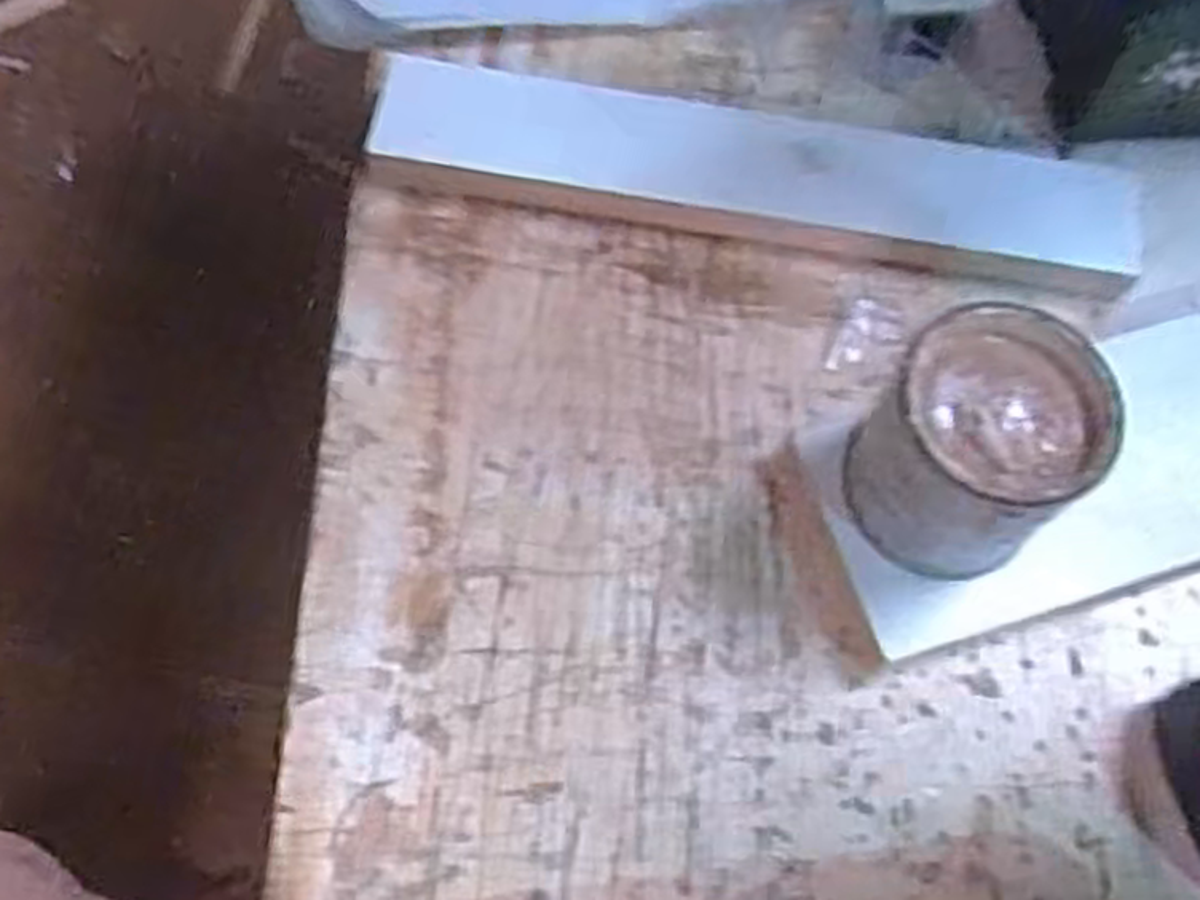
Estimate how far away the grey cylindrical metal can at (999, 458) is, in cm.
38.4
